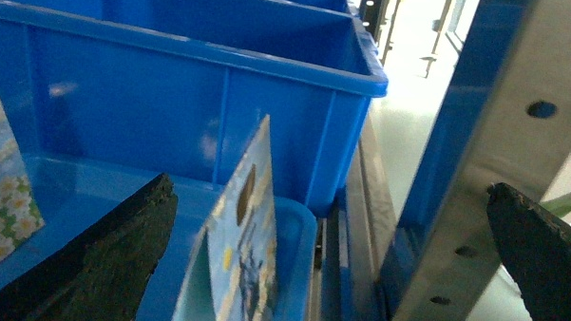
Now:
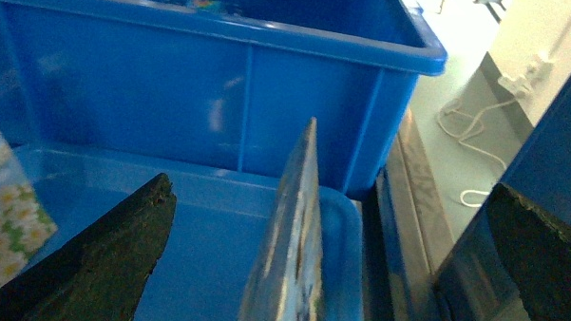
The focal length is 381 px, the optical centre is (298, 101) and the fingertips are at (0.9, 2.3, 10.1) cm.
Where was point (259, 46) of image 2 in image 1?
[235, 68]
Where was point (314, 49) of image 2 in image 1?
[280, 72]
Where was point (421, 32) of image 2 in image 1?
[369, 65]
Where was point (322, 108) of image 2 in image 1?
[288, 128]
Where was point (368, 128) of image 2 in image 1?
[324, 145]
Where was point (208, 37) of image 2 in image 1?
[193, 60]
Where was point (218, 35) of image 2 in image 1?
[200, 58]
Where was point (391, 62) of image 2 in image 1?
[341, 84]
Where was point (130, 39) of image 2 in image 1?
[129, 60]
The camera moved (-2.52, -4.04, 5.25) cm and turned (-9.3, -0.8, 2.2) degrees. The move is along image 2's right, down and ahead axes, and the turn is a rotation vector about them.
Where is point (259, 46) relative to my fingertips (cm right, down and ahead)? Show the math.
Match in image 1: (235, 68)
Lens distortion: small
Corrected for the turn = (235, 68) rotated by (9.3, 0.8, -2.2) degrees = (236, 7)
Disparity in y = 7 - 46 = -39 px
Pixels from centre = 7 - 101 = -94 px
Depth = (focal length * move down - pixels from centre * move ahead) / disparity = (381 * (-4.04) - (-94) * 5.25) / (-39) = (-1539.24 - (-493.5)) / (-39) = -1045.74 / (-39) = 26.8 cm
Right of the camera = (x - centre x) * depth / focal length = (259 - 298) * 26.8 / 381 = -2.7 cm
Down from the camera = (y - centre y) * depth / focal length = (46 - 101) * 26.8 / 381 = -3.9 cm
From the fingertips = (right, down, depth) - fingertips = (-2.7, -3.9, 26.8) - (0.9, 2.3, 10.1) = (-3.6, -6.2, 16.7) cm
Between the fingers? no
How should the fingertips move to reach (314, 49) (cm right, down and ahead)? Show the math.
Match in image 1: (280, 72)
Lens distortion: small
Corrected for the turn = (280, 72) rotated by (9.3, 0.8, -2.2) degrees = (283, 9)
Disparity in y = 9 - 49 = -40 px
Pixels from centre = 9 - 101 = -92 px
Depth = (focal length * move down - pixels from centre * move ahead) / disparity = (381 * (-4.04) - (-92) * 5.25) / (-40) = (-1539.24 - (-483)) / (-40) = -1056.24 / (-40) = 26.4 cm
Right of the camera = (x - centre x) * depth / focal length = (314 - 298) * 26.4 / 381 = 1.1 cm
Down from the camera = (y - centre y) * depth / focal length = (49 - 101) * 26.4 / 381 = -3.6 cm
From the fingertips = (right, down, depth) - fingertips = (1.1, -3.6, 26.4) - (0.9, 2.3, 10.1) = (0.2, -5.9, 16.3) cm
Between the fingers? no
